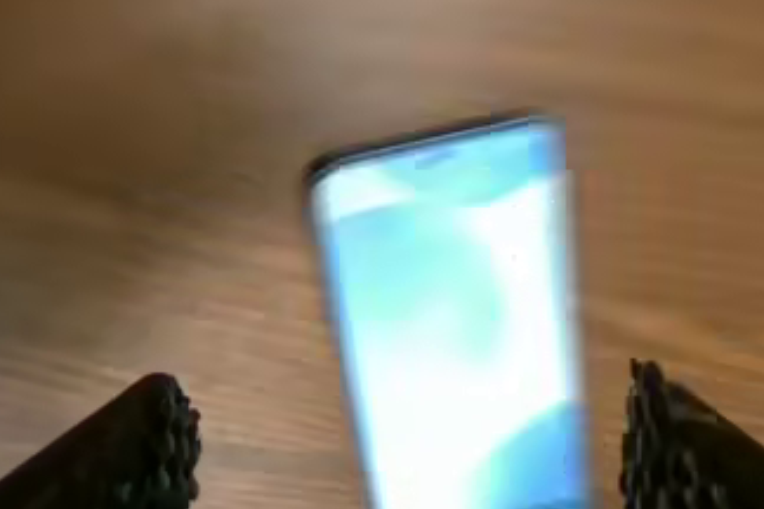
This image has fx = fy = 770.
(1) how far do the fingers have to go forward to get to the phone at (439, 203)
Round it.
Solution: 5 in
